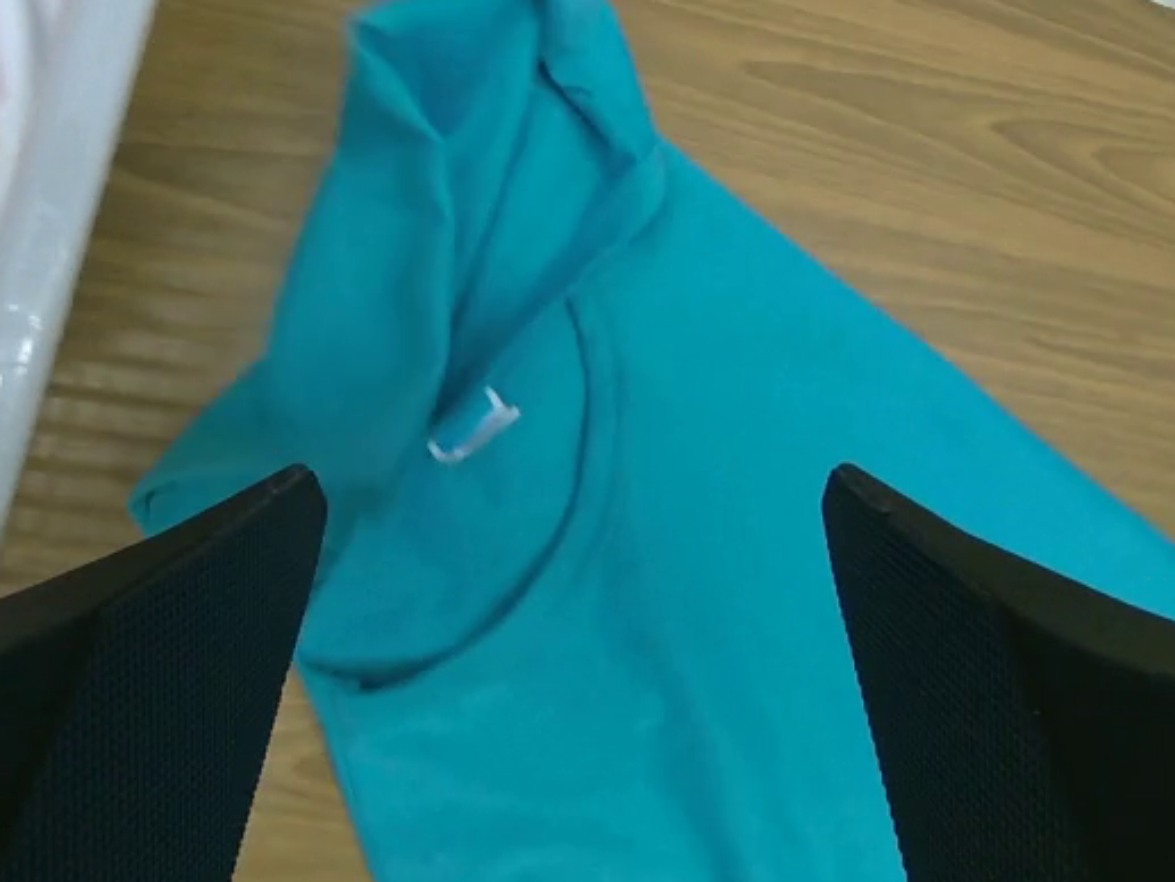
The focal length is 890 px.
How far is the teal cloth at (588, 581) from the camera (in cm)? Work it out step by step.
True size ≈ 22.9 cm
Opposite edges: (360, 825), (857, 297)
Size in pixels = sqrt((857 - 360)^2 + (825 - 297)^2) = 725 px
Distance = focal length * true size / size in pixels = 890 * 22.9 / 725 = 28.1 cm
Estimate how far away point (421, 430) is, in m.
0.259
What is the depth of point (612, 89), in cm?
26.6
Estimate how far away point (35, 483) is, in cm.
24.1
